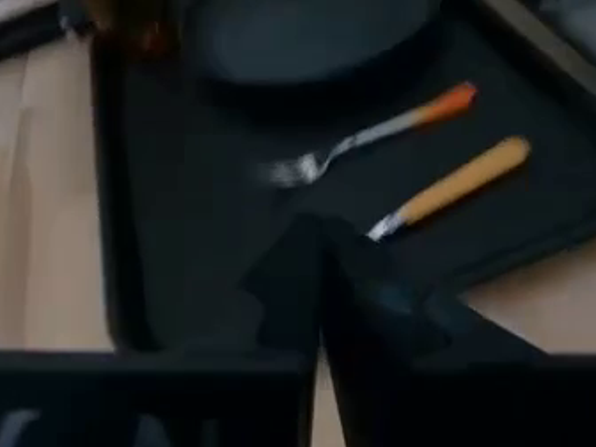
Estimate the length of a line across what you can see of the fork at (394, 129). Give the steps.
Real span ≈ 16.6 cm
Edges: (268, 182), (472, 97)
Apparent span = √((472 − 268)² + (182 − 97)²) = 221 px
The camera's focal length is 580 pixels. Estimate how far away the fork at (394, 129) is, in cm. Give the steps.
Distance from the camera = focal length × real span ÷ apparent span = 580 × 16.6 ÷ 221 = 43.6 cm
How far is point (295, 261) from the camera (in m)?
0.08
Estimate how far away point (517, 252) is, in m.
0.32
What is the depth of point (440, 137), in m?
0.42
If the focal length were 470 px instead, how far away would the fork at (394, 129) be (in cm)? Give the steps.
Distance from the camera = focal length × real span ÷ apparent span = 470 × 16.6 ÷ 221 = 35.3 cm
